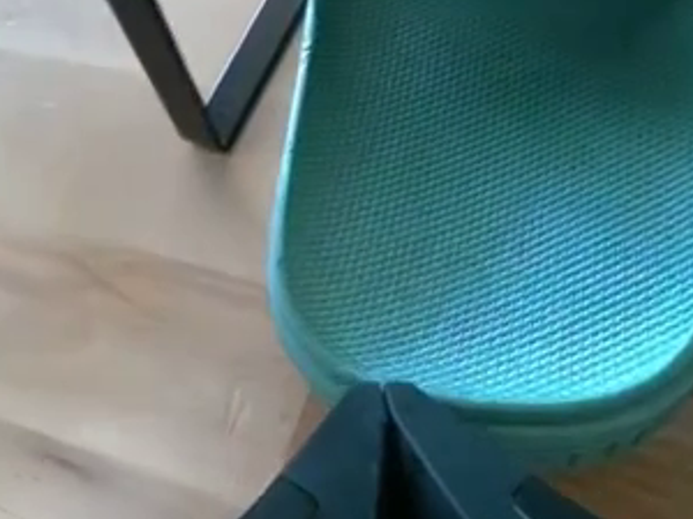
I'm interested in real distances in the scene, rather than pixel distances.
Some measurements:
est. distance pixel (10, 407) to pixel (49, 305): 0.025 m.
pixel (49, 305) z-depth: 0.169 m.
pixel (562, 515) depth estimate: 0.067 m.
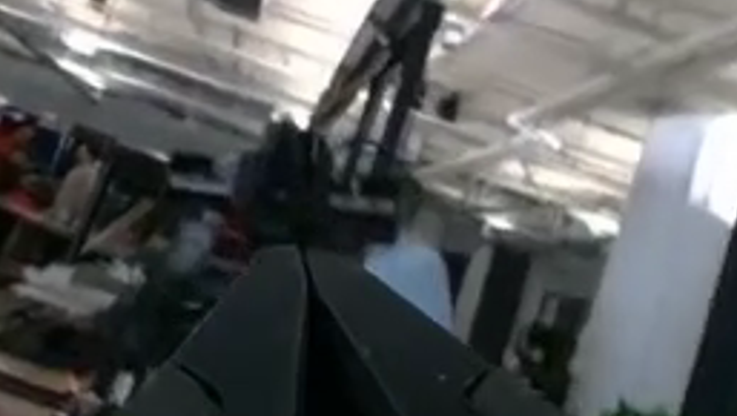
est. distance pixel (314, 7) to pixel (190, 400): 5.492 m.
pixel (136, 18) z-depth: 5.420 m.
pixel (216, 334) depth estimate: 0.081 m.
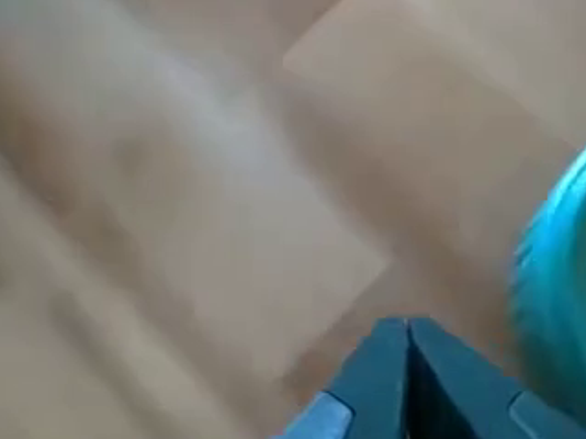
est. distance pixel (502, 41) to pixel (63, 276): 0.110 m.
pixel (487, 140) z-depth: 0.128 m.
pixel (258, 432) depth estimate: 0.118 m.
